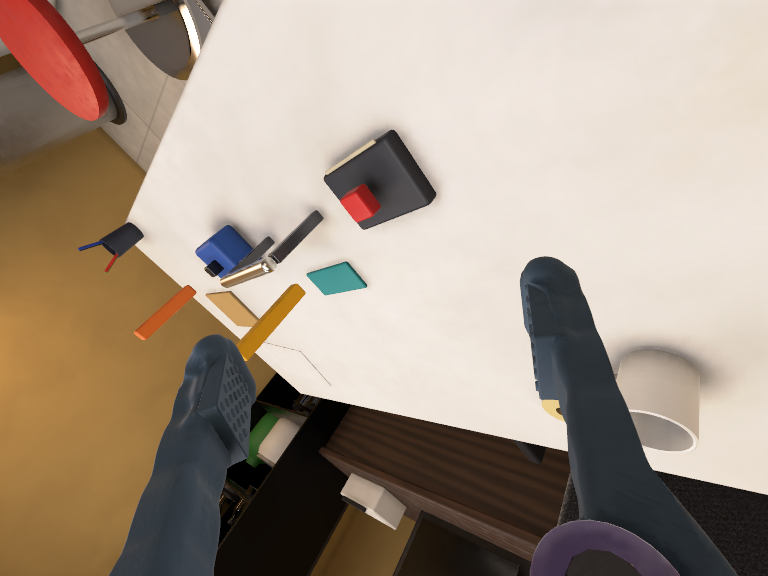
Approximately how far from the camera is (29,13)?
0.966 m

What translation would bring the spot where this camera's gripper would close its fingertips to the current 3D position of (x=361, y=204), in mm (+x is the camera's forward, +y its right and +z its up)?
(282, -24, 109)

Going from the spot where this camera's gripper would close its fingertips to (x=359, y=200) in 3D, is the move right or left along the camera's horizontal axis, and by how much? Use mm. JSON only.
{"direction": "left", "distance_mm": 26}

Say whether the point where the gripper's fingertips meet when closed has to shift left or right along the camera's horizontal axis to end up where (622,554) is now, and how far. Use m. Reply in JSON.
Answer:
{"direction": "right", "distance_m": 0.032}

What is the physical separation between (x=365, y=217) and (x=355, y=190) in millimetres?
33

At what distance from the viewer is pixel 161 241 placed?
1051mm

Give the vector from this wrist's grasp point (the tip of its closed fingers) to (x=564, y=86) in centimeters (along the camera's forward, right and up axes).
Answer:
(15.2, 14.2, 17.1)

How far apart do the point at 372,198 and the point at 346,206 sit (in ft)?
0.108

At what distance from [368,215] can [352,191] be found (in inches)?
1.28

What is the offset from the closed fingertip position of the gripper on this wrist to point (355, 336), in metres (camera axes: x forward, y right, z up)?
(0.696, -0.062, -0.094)

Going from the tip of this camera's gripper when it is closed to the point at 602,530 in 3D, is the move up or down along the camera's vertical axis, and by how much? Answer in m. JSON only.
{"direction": "down", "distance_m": 0.018}

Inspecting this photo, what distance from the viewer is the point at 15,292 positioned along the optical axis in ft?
6.787

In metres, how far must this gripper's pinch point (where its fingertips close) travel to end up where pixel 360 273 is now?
0.499

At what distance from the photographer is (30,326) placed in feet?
6.863

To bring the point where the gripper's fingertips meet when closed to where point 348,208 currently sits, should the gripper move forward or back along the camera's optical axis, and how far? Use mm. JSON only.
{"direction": "forward", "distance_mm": 299}

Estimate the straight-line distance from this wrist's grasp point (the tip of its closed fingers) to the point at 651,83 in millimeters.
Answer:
276

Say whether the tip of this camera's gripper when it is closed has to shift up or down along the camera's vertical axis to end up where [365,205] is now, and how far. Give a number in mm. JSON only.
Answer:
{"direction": "up", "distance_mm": 108}

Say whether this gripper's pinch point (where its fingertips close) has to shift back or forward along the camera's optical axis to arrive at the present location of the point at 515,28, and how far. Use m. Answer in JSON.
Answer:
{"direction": "forward", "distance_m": 0.141}

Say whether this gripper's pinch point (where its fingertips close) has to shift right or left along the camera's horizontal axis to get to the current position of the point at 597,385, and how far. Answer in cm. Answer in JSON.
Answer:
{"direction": "right", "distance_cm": 4.6}

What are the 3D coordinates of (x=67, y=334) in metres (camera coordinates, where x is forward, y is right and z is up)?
(2.189, -1.876, -0.276)
